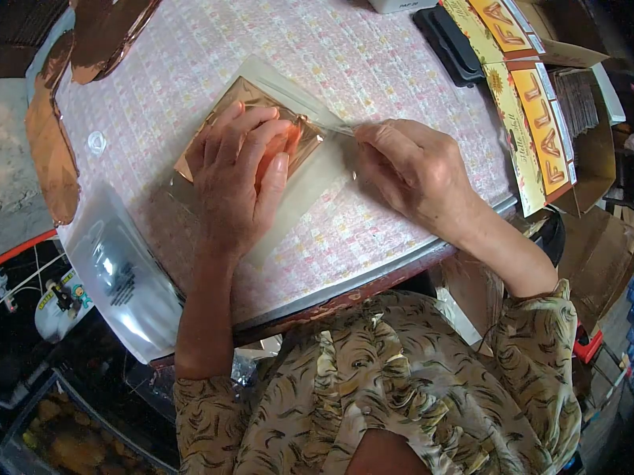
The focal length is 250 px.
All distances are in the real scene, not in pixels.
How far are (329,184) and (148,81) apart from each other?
0.284 metres

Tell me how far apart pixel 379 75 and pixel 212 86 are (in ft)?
0.620

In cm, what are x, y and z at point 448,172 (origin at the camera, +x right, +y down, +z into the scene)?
(9.3, -4.5, 14.9)

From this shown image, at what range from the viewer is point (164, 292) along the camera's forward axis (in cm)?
30.6

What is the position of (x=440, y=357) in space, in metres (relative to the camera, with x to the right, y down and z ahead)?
(0.134, 0.126, 0.213)

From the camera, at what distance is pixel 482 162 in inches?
9.32

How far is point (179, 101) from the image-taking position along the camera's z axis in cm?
22.9

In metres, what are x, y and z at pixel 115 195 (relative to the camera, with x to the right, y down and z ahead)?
(-0.293, -0.062, 0.264)

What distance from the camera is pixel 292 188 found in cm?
26.0

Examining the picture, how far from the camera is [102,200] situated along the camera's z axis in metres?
0.263

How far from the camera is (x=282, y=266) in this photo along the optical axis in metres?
0.290

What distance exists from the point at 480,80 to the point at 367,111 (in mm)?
156

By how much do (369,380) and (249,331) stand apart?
0.590ft

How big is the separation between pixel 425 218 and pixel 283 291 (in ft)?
0.630

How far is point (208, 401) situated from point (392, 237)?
0.296m

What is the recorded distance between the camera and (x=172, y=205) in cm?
27.4

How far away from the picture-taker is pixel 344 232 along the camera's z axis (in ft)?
0.906

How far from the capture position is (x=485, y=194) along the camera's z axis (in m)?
0.248
